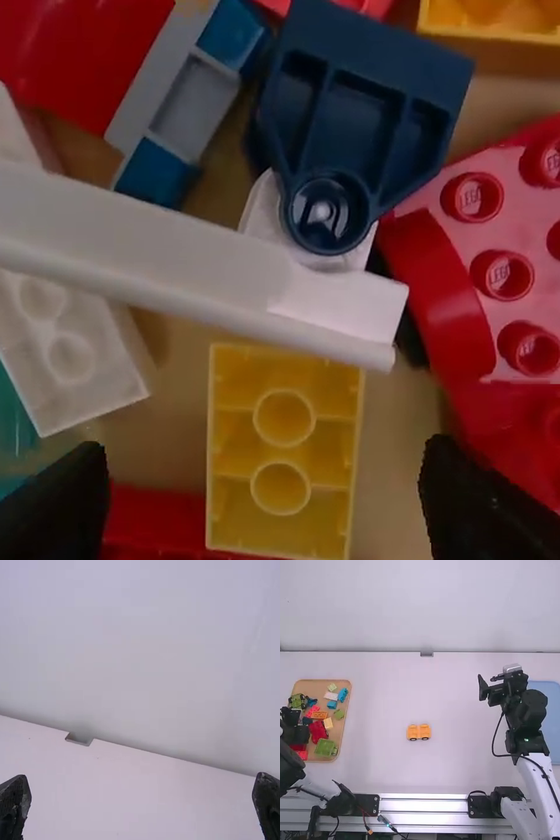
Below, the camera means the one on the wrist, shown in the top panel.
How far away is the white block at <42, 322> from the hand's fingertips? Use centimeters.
About 6.2cm from the white block at <42, 322>.
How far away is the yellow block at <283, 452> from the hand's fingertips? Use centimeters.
About 1.1cm from the yellow block at <283, 452>.
